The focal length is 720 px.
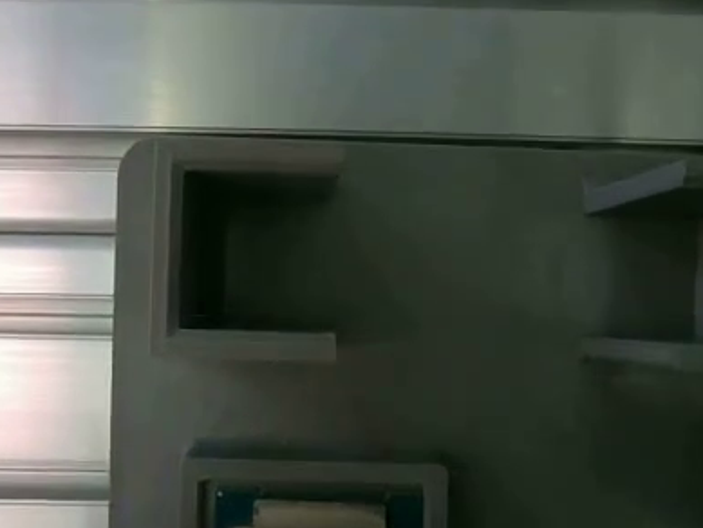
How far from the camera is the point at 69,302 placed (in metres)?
0.16

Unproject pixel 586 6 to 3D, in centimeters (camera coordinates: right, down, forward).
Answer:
(5.6, -6.2, 18.1)

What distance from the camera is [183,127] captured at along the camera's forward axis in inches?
6.60

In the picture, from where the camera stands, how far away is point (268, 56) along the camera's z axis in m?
0.17

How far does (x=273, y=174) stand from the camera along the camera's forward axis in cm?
13.1

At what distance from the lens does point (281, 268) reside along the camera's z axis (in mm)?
163

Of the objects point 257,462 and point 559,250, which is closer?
point 257,462

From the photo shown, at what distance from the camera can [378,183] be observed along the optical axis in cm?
16.6

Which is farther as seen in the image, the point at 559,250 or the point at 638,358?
the point at 559,250

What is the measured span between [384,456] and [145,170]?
0.09 m

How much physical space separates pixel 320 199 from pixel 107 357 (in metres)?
0.06

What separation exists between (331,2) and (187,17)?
34 millimetres

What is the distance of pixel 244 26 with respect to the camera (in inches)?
6.69

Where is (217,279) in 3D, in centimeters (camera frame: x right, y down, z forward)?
(-3.0, 0.4, 16.0)

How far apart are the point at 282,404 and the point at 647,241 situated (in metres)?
0.09

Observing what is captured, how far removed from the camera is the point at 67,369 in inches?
6.37

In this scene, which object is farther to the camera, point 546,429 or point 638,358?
point 546,429

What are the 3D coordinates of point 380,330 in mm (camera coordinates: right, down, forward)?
(6, 15, 165)

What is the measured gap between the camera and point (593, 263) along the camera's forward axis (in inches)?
6.75

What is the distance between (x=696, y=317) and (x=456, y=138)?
0.227ft

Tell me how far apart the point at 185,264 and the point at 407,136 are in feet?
0.23
